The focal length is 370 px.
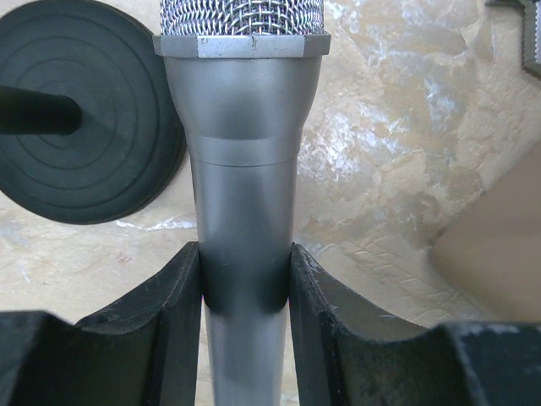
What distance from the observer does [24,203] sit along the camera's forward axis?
181 millimetres

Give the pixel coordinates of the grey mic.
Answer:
(243,169)

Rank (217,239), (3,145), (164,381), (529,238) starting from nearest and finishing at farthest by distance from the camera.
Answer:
(164,381) → (217,239) → (529,238) → (3,145)

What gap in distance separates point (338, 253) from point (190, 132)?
0.406ft

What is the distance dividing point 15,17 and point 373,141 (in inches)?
7.22

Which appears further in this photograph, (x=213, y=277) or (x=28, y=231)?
(x=28, y=231)

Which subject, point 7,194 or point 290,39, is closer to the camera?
point 290,39

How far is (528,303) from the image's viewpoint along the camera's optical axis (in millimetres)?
123

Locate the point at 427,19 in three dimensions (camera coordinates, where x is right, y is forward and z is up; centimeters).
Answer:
(7.7, 18.4, 9.0)

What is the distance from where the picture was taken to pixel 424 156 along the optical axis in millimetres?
196

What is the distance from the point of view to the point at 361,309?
80 mm

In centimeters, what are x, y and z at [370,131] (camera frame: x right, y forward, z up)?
(5.1, 19.3, 3.7)

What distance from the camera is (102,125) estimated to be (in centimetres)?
17.4

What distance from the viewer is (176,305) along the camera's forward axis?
3.30 inches

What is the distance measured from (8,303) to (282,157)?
7.59 inches

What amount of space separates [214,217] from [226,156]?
21 millimetres

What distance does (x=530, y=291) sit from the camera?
0.410 feet

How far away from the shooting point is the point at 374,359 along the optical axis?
0.050 m
